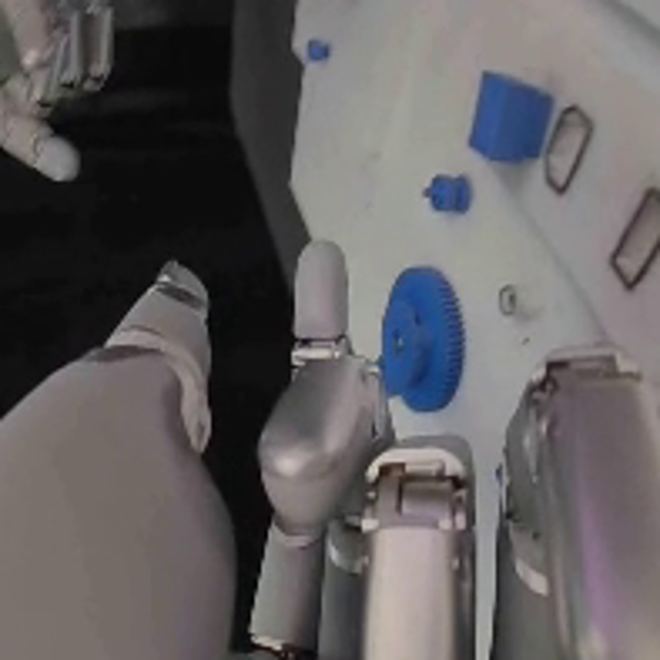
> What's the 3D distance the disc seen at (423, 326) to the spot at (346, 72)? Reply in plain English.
Just about 154 millimeters.
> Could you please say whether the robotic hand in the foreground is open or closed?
The hand appears to be open, with its fingers spread apart.
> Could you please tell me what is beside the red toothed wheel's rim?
The toothed wheel is actually blue.
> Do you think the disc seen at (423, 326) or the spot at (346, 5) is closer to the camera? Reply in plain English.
The disc seen at (423, 326), it seems.
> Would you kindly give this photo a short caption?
Robotic hand near blue parts
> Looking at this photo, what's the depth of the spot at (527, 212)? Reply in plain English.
160 millimeters.
